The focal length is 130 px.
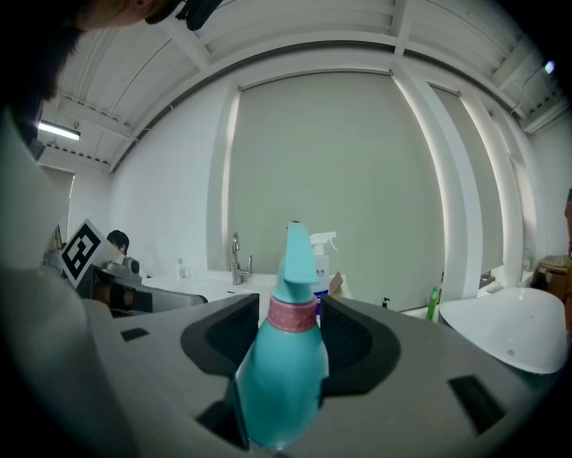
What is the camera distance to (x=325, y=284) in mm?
353

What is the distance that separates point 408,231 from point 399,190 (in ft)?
0.881

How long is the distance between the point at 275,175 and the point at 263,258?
0.566m

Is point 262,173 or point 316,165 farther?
point 262,173

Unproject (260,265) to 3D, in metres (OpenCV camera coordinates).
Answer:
(-0.184, 0.244, 0.879)

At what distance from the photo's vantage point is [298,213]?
2.752 feet

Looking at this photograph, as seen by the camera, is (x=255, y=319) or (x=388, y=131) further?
(x=388, y=131)

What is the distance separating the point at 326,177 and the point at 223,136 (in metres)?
0.868

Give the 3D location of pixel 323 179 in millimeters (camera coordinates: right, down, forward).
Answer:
(222, -314, 811)

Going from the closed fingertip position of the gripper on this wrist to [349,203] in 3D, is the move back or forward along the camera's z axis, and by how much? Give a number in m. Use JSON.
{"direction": "forward", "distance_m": 0.667}

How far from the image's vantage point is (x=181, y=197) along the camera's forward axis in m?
0.833

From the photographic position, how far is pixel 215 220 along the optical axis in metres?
0.850

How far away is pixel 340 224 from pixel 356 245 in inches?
6.12

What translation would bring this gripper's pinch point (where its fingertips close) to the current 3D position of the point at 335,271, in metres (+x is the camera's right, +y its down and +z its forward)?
(0.298, 0.208, 0.675)

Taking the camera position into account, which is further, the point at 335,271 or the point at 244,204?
the point at 244,204

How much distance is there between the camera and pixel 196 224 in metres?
0.781

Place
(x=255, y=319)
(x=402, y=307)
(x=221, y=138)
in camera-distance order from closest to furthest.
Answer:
1. (x=255, y=319)
2. (x=402, y=307)
3. (x=221, y=138)

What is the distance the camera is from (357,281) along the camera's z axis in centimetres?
74.8

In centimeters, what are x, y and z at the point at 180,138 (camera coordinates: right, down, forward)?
(-100.5, -84.6, 91.6)

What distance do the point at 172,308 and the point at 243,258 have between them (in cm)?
84.0

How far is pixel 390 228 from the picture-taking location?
2.348 feet

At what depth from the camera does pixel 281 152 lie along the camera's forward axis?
2.873 feet

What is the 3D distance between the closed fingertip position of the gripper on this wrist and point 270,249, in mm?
774

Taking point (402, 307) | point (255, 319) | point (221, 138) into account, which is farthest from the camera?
point (221, 138)

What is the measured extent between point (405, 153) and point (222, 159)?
52.54 inches

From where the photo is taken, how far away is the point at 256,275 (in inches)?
26.07

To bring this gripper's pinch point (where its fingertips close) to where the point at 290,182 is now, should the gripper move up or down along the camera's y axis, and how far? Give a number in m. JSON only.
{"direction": "up", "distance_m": 0.360}
